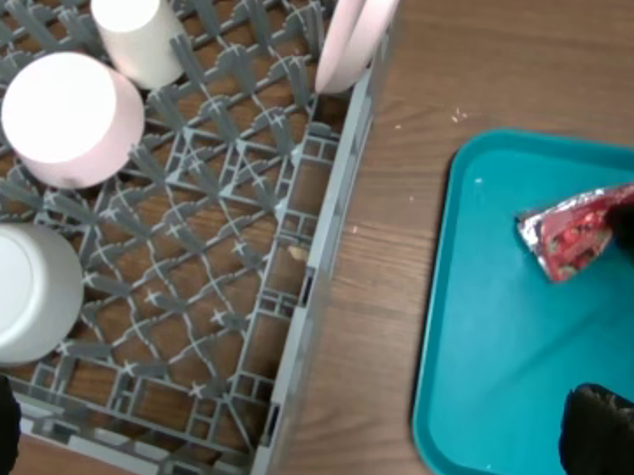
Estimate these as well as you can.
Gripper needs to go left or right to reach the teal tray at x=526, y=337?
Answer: right
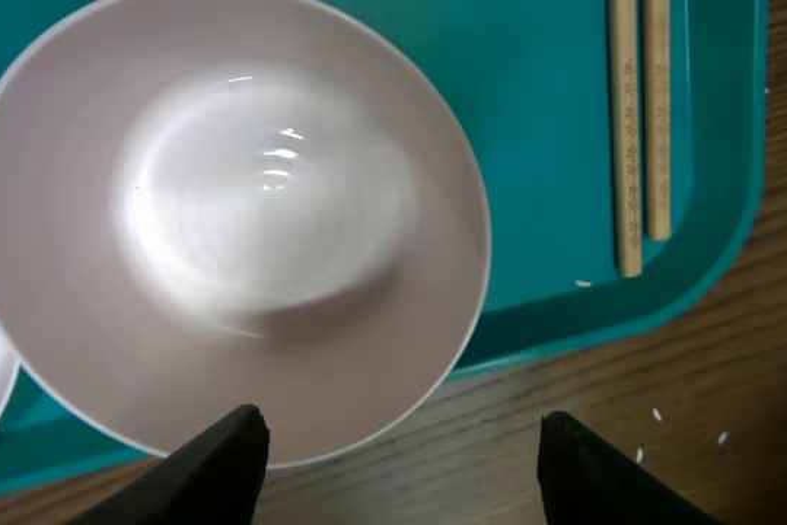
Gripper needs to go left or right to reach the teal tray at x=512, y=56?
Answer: right
